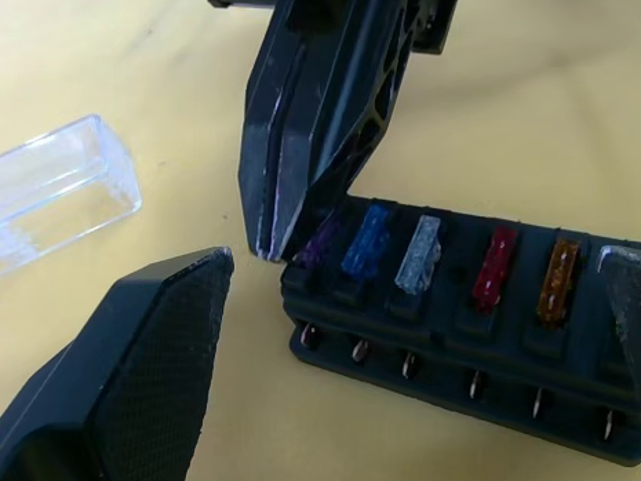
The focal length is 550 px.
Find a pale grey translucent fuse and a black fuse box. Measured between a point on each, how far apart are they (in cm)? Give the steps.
Pale grey translucent fuse: at (423, 250), depth ≈ 13.5 cm
Black fuse box: at (554, 383), depth ≈ 12.1 cm
Offset across the image ≈ 4.0 cm
Depth offset = 13.5 - 12.1 = 1.4 cm
Total distance = sqrt(offset across the image^2 + depth offset^2) = sqrt(4.0^2 + 1.4^2) = 4.2 cm
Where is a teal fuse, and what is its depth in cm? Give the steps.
Pixel: (361, 257)
Edges: (353, 280), (388, 209)
Apparent size = sqrt((388 - 353)^2 + (280 - 209)^2) = 79 px
Actual size ≈ 2.1 cm
Depth = focal length * actual size / apparent size = 550 * 2.1 / 79 = 14.6 cm
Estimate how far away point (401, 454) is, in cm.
13.1
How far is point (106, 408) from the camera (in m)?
0.06
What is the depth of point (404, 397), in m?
0.14
